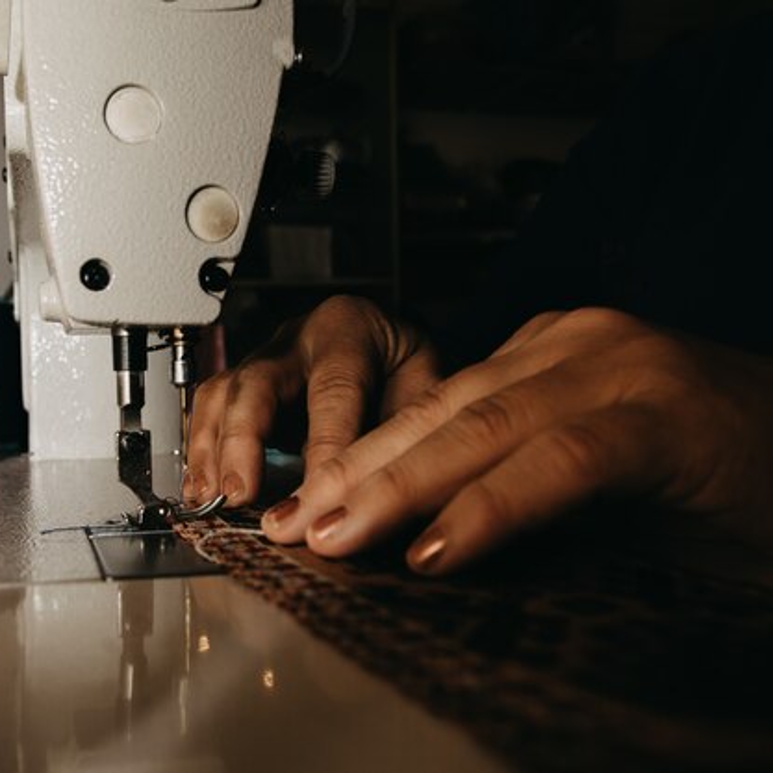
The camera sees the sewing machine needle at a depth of 17.4 inches.
